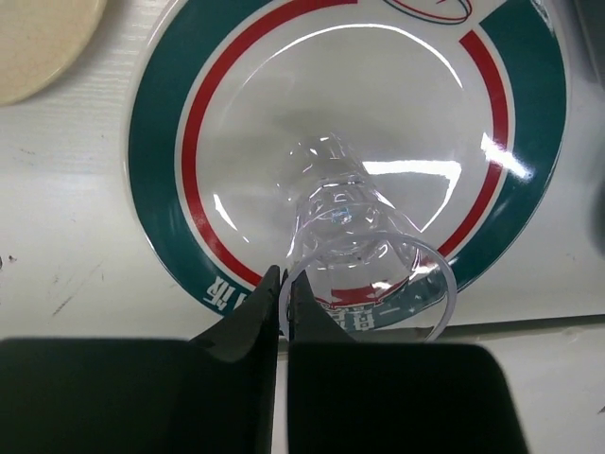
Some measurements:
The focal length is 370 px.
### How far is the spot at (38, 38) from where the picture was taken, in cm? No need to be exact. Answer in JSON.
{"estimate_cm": 13}

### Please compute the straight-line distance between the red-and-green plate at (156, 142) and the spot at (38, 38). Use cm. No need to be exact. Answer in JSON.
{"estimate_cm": 5}

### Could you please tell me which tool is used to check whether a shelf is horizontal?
A spirit level

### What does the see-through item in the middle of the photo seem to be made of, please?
It seems to be made of clear plastic or glass.

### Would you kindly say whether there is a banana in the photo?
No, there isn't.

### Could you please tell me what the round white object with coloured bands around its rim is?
A plate

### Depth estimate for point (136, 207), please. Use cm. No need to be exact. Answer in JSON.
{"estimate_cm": 16}

